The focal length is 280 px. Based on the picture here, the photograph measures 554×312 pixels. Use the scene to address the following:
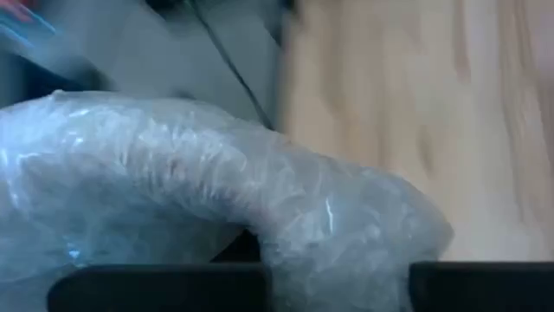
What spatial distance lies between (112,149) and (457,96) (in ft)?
1.108

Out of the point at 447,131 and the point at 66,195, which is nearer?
the point at 66,195

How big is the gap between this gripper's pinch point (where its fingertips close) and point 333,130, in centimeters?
25.6

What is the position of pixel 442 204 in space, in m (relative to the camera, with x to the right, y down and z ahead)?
(0.174, 0.048, 0.287)

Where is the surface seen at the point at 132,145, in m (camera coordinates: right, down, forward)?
(-0.047, -0.004, 0.091)

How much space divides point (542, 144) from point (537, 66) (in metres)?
0.082

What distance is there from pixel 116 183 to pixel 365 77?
325mm

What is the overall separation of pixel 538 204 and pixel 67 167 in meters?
0.356

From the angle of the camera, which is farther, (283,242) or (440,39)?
(440,39)

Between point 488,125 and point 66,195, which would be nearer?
point 66,195

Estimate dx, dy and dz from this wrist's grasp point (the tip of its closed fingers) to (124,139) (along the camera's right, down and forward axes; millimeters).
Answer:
(-60, -24, -17)

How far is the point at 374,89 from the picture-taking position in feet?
1.125

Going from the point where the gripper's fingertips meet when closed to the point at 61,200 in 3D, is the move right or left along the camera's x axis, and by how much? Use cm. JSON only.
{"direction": "left", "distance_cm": 8.5}

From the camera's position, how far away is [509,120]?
0.280 m

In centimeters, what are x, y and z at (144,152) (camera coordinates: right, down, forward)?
(-4.2, -0.2, 9.1)

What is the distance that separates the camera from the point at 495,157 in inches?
10.95

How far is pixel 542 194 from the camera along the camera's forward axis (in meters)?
0.258

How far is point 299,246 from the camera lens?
2.54 inches

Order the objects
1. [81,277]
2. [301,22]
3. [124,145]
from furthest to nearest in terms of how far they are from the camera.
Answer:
[301,22]
[124,145]
[81,277]

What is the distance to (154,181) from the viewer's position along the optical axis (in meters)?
0.092

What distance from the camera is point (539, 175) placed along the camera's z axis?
0.261 meters

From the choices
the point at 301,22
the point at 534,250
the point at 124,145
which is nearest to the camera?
the point at 124,145

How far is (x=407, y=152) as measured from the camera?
0.312 m

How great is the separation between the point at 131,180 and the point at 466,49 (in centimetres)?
36.5

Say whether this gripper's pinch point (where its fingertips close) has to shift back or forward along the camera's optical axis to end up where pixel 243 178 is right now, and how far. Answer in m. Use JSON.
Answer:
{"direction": "back", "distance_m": 0.026}

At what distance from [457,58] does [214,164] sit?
339 millimetres

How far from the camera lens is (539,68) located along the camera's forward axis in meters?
0.280
